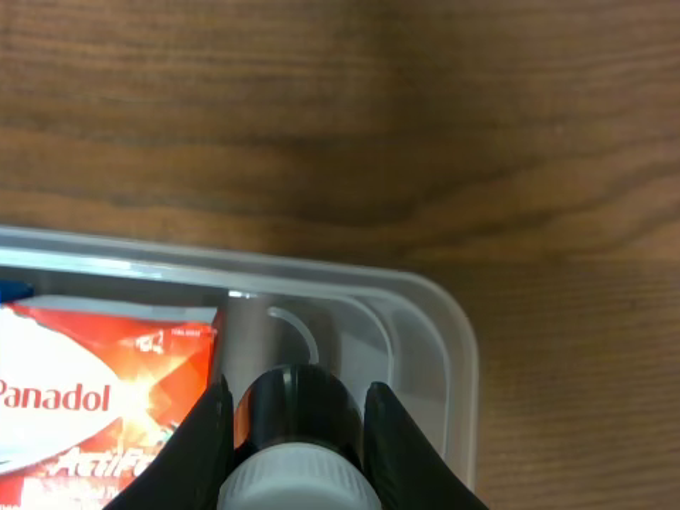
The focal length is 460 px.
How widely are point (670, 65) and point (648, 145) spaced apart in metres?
0.042

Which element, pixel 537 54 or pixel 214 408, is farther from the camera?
pixel 537 54

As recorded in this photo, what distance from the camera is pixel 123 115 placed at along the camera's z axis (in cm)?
18.4

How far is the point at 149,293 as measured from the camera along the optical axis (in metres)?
0.182

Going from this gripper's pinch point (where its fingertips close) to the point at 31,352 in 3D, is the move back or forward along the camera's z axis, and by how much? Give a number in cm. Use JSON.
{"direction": "forward", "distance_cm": 4.3}

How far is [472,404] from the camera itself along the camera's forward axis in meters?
0.207

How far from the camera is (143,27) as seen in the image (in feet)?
0.614

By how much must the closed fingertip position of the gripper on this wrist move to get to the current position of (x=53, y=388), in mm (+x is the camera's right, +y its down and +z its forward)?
(-82, 8, 42)

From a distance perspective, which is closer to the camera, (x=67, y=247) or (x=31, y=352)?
(x=31, y=352)

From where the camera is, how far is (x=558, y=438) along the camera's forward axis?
0.702 ft

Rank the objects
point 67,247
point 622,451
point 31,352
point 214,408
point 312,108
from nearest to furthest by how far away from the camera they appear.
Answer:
point 214,408 < point 31,352 < point 67,247 < point 312,108 < point 622,451

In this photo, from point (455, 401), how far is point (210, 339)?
11.4cm

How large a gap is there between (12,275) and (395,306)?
157mm

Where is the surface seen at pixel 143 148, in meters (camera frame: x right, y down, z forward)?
(-0.082, -0.044, 0.185)

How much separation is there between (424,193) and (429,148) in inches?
0.82

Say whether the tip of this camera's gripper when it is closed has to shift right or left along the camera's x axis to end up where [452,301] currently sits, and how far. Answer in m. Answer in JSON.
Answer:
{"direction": "right", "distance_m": 0.057}

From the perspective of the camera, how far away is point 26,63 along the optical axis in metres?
0.177

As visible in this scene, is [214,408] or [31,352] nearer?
[214,408]

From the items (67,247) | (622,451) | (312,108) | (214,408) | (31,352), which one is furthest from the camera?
(622,451)

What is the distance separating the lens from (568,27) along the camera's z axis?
0.744 feet

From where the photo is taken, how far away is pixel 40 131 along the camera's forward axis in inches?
6.96

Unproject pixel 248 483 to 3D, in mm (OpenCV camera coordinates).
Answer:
(-14, 34, 67)

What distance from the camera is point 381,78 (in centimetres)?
20.7

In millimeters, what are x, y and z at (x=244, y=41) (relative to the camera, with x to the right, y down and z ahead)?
(-41, -92, 195)

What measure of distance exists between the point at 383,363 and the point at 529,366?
6.8cm

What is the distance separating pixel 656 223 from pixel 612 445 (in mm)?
106

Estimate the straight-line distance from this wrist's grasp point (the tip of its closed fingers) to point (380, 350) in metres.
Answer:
0.108
